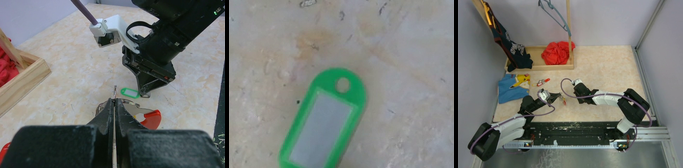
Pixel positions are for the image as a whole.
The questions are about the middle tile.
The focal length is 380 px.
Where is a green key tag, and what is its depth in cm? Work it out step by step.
Location: (323, 127)
Endpoints: (295, 115), (349, 140)
Apparent size = sqrt((349 - 295)^2 + (140 - 115)^2) = 60 px
Physical size: about 2.3 cm
Distance = focal length * physical size / apparent size = 380 * 2.3 / 60 = 14.6 cm
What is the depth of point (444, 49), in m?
0.14
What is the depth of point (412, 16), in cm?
13.8
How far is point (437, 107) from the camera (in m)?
0.15
